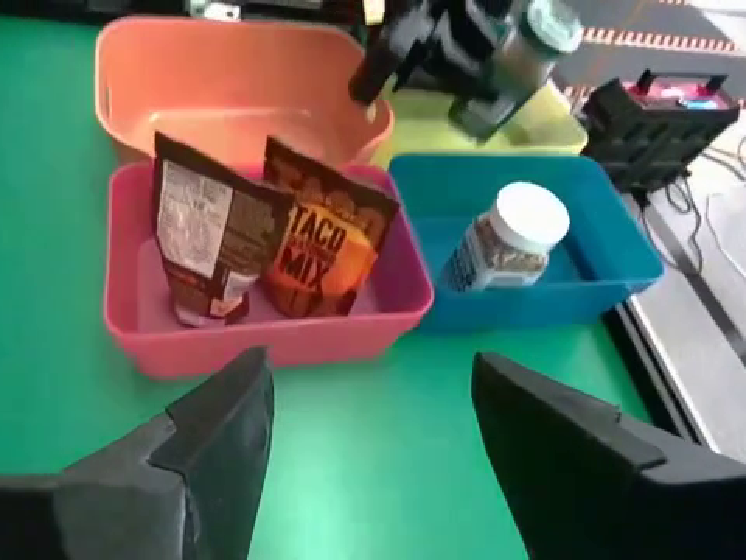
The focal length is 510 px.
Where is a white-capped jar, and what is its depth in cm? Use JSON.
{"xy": [515, 232], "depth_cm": 28.8}
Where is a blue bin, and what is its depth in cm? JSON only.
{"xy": [605, 265], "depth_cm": 40.3}
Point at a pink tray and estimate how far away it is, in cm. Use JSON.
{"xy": [176, 350], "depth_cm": 27.4}
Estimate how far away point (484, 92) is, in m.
0.385
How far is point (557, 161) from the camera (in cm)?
40.5
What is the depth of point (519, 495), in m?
0.086
